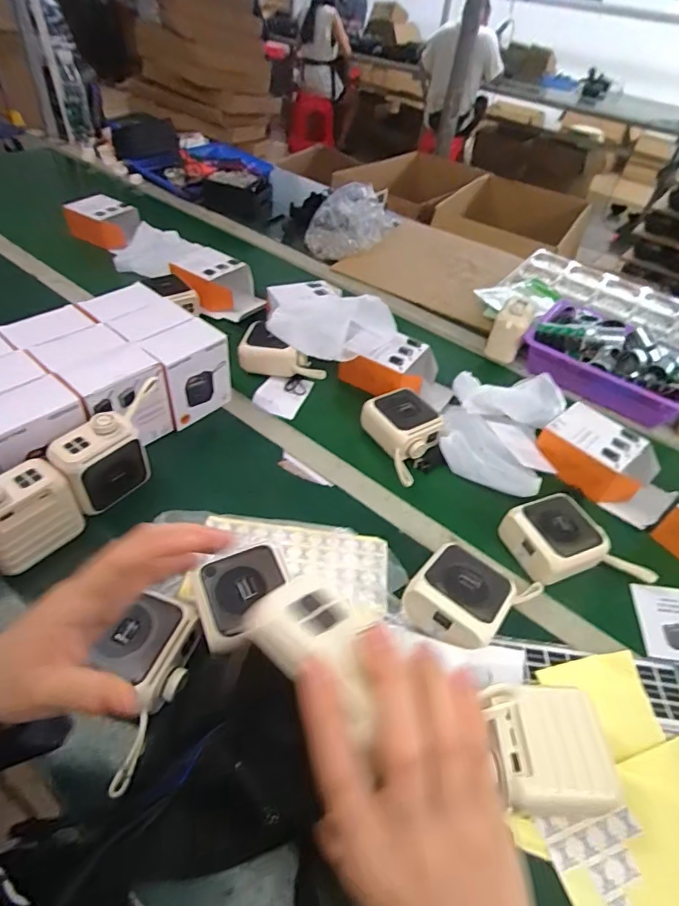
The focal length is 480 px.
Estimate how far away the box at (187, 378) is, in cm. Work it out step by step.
Edges: (174, 327), (211, 413)
Real size ~ 13.0 cm
Apparent size = sqrt((211 - 174)**2 + (413 - 327)**2) = 94 px
Depth = focal length * real size / apparent size = 480 * 13.0 / 94 = 66.4 cm
